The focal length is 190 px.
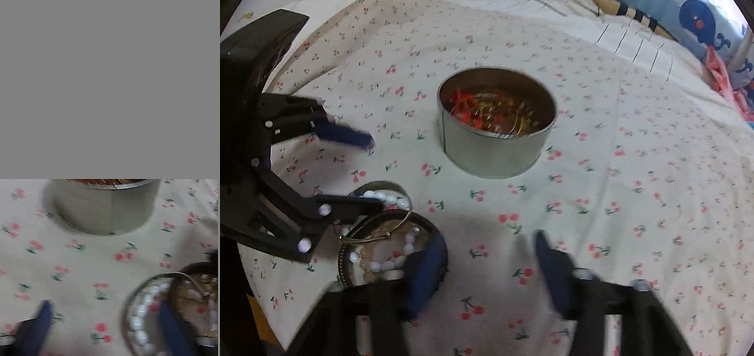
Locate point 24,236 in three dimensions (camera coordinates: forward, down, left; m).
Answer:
(0.148, -0.025, 0.071)

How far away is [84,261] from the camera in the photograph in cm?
14.5

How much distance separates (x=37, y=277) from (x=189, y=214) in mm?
150

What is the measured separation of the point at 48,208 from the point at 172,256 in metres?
0.117

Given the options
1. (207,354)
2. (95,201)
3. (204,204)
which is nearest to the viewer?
(207,354)

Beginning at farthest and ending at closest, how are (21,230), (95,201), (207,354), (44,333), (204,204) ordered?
(204,204) → (21,230) → (95,201) → (44,333) → (207,354)

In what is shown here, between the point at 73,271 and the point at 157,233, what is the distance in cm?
7.7

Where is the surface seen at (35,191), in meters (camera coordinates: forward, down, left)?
(0.170, -0.075, 0.073)

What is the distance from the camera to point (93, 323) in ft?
0.406

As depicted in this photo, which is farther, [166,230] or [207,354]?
[166,230]

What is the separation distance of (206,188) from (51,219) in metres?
0.174

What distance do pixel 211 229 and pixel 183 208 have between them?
3.6cm

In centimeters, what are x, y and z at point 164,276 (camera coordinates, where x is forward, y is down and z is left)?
(14.5, 0.8, -4.3)

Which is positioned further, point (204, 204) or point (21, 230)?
point (204, 204)

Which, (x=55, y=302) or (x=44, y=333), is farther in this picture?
(x=55, y=302)

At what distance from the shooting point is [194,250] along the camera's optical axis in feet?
0.513

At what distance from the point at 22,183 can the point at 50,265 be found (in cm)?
10.6

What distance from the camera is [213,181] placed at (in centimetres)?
19.5

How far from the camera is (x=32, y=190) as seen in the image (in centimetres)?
17.1

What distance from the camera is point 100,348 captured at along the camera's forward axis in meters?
0.113

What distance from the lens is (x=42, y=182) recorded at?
177 mm

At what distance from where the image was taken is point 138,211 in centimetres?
14.5

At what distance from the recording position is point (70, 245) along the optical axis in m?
0.149
